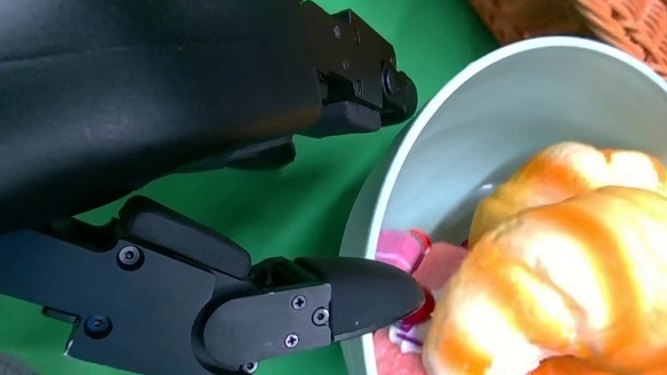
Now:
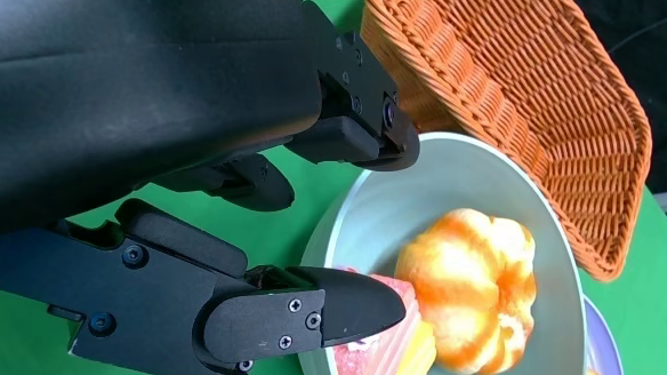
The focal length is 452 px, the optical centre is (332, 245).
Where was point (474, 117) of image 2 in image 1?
[614, 14]
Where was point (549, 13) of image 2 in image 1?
out of view
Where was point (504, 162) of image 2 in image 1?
[655, 82]
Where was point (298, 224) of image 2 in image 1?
[357, 163]
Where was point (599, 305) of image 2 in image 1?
out of view
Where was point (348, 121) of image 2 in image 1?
moved
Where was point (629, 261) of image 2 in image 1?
out of view
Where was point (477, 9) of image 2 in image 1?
out of view
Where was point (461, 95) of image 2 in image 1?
out of view
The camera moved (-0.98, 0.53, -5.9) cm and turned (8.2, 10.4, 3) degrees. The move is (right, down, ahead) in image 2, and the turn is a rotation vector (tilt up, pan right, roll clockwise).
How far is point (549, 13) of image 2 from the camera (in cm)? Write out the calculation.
In image 1: out of view, so can't triangulate
Depth by eye ≈ 38.4 cm
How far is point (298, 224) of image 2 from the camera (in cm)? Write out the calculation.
In image 1: (357, 163)
Lens distortion: small
Without the rotation = (357, 163) rotated by (-8.2, -10.4, -3) degrees = (272, 229)
Parallax in x = 272 - 298 = -26 px
Pixels from centre = 272 - 332 = -60 px
Depth = (focal length · move right - pixels from centre · move ahead) / parallax = (452 · (-0.98) - (-60) · (-5.9)) / (-26) = (-442.96 - 354) / (-26) = -796.96 / (-26) = 30.7 cm
